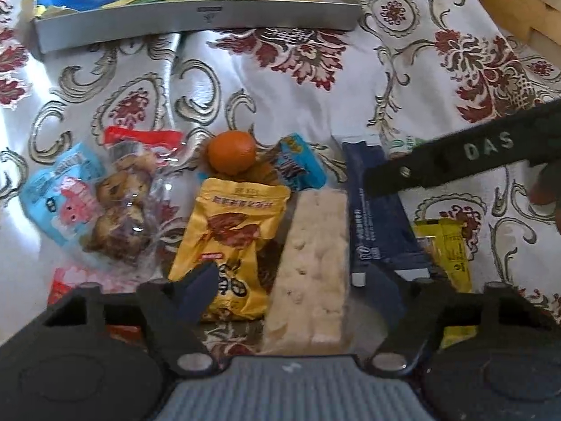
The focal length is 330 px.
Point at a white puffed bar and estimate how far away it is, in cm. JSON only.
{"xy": [313, 264], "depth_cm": 16.5}
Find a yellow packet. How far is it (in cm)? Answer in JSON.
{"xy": [232, 232], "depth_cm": 20.3}
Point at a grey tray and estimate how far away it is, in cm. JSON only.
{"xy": [201, 17], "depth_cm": 28.3}
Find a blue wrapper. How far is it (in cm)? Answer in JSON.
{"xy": [304, 165], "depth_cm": 24.8}
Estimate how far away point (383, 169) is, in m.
0.172
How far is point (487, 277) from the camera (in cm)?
22.3
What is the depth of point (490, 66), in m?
0.324
